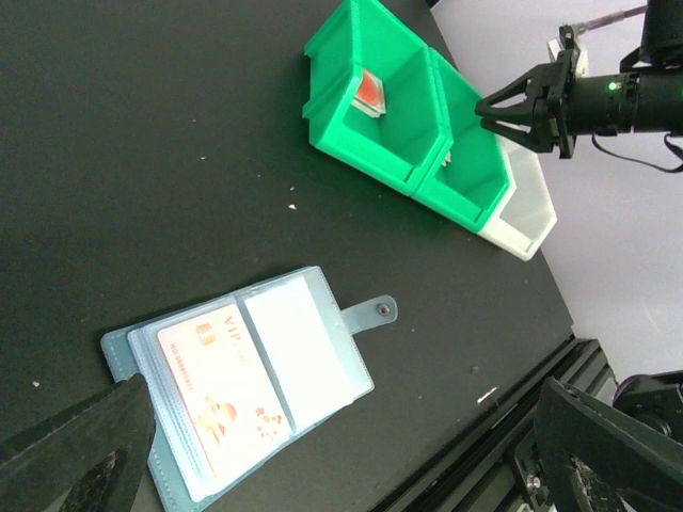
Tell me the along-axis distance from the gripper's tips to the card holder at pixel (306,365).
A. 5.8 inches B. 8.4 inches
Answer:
A. 5.8 inches
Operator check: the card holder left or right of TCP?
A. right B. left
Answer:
B. left
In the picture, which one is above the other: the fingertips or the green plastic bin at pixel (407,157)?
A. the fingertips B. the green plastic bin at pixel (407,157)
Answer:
B. the green plastic bin at pixel (407,157)
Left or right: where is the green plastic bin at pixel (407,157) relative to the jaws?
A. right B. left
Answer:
A. right
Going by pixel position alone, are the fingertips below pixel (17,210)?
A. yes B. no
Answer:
A. yes
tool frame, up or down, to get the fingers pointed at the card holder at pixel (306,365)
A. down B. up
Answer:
A. down
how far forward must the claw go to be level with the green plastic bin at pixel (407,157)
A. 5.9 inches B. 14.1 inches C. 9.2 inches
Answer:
B. 14.1 inches
